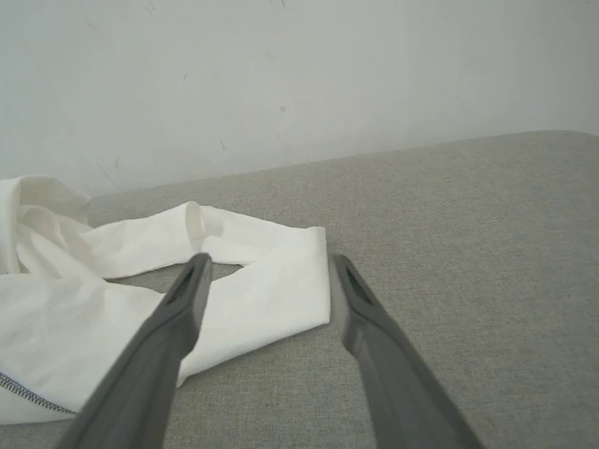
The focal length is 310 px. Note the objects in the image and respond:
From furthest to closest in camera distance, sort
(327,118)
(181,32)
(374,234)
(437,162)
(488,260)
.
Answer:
(327,118) > (181,32) > (437,162) > (374,234) > (488,260)

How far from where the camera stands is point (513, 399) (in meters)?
0.18

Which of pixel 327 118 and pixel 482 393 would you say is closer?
pixel 482 393

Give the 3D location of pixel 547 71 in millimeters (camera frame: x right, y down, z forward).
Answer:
(405, -251, 522)

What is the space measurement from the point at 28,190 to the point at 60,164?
0.44m

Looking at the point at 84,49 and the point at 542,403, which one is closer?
the point at 542,403

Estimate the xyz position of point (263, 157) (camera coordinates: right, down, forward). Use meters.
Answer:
(-0.072, -0.132, 0.603)

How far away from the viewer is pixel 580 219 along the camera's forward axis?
28.7 cm

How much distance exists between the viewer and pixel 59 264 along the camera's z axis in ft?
0.79

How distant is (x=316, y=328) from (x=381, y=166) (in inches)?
10.30

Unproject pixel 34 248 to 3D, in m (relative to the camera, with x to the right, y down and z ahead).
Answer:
(-0.223, 0.020, 0.237)

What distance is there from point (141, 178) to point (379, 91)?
0.49 m

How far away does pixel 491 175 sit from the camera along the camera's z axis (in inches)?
14.23

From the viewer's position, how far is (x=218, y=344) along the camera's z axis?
8.11 inches

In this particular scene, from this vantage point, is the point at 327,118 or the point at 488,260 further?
the point at 327,118

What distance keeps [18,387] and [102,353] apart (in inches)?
2.07

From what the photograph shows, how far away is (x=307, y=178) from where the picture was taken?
0.41m

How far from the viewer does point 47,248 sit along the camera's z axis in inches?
9.53

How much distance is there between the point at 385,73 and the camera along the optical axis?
515 millimetres

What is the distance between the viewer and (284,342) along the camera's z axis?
0.22m

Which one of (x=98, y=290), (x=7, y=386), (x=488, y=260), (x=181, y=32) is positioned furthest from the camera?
(x=181, y=32)

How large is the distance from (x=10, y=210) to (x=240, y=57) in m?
0.39

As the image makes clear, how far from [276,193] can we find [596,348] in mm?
304
